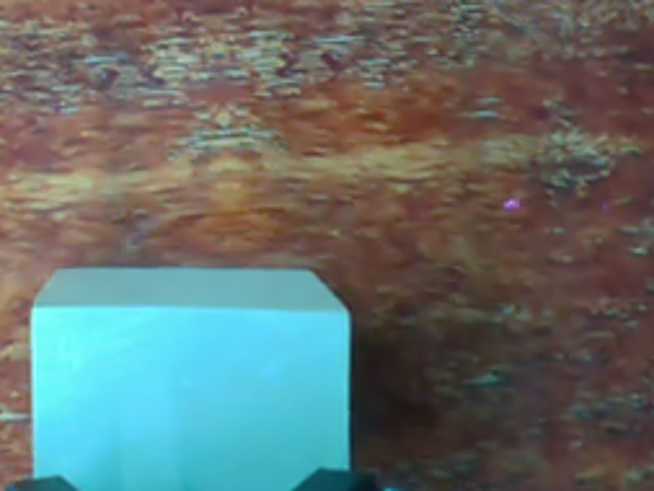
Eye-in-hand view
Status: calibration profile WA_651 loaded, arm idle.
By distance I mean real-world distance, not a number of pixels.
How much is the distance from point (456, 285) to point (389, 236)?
approx. 0.8 inches
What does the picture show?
A pale blue block sits at the lower left, near dark gripper tips, on a worn reddish-brown surface.
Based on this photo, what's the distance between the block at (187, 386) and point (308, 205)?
approx. 4.0 inches
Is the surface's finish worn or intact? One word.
Worn
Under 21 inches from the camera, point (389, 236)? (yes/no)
yes
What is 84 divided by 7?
It's 12
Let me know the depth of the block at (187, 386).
approx. 7.0 inches
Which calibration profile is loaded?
WA_651
